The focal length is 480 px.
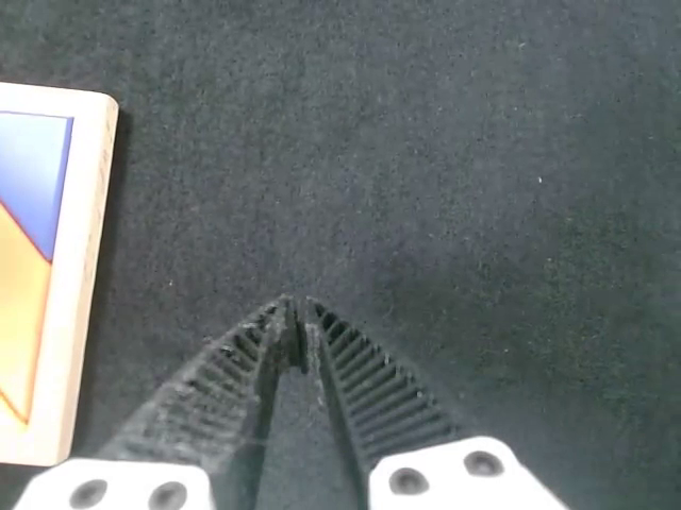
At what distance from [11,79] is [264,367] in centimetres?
14.8

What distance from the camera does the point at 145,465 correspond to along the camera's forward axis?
74 mm

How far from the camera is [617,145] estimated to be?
177 millimetres

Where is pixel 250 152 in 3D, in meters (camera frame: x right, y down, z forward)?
(-0.035, -0.036, 0.169)

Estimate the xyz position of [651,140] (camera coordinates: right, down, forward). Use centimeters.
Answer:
(11.2, -4.3, 17.8)

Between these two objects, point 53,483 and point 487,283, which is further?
point 487,283

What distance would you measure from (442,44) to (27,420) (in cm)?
18.9

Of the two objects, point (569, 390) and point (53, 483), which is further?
point (569, 390)

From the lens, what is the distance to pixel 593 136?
177 mm

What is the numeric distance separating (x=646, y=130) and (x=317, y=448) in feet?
0.54

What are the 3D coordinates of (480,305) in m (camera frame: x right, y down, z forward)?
(0.045, 0.017, 0.167)

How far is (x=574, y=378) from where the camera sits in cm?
16.5

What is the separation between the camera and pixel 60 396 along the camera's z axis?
15.1 cm

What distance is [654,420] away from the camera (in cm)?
16.5

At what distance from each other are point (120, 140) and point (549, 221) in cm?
15.3

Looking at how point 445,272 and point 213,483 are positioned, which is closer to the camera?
point 213,483

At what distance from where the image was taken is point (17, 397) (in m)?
0.15

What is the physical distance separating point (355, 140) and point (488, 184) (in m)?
0.05

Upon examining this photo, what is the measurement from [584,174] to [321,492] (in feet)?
0.47

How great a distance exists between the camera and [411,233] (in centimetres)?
16.8

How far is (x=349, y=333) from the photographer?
0.11 meters
